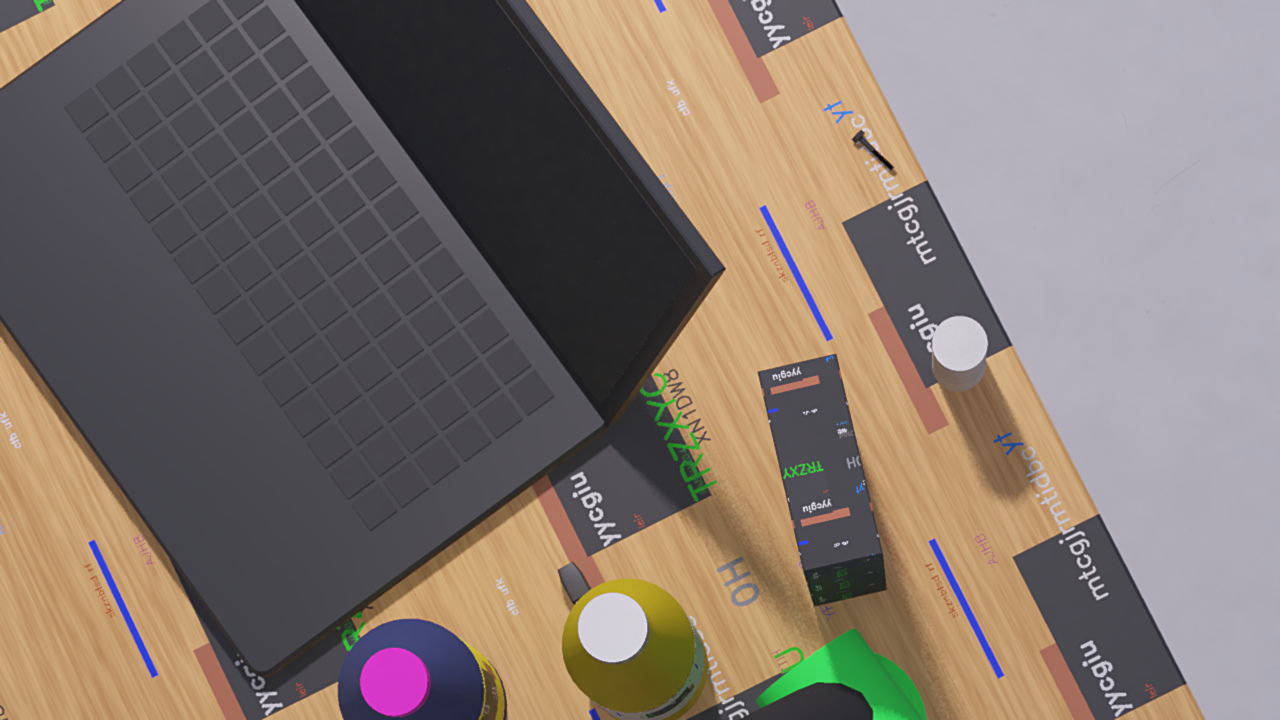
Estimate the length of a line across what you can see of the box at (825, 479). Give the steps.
Actual size ≈ 3.6 cm
Edges: (784, 489), (863, 471)
Size in the image = √((863 - 784)² + (489 - 471)²) = 81 px
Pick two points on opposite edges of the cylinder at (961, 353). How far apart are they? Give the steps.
Actual size ≈ 2.5 cm
Edges: (932, 353), (986, 353)
Size in the image = 986 - 932 = 54 px
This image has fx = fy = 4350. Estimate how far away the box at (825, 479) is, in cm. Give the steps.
Depth = focal length × actual size / size in the image = 4350 × 3.6 / 81 = 193.3 cm
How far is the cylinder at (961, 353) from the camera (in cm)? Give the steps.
Depth = focal length × actual size / size in the image = 4350 × 2.5 / 54 = 201.4 cm
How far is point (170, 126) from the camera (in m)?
2.157
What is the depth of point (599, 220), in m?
2.009
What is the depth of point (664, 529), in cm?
212.4
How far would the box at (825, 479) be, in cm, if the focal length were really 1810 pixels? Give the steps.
Depth = focal length × actual size / size in the image = 1810 × 3.6 / 81 = 80.4 cm
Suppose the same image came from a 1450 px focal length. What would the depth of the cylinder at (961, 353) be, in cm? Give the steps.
Depth = focal length × actual size / size in the image = 1450 × 2.5 / 54 = 67.1 cm
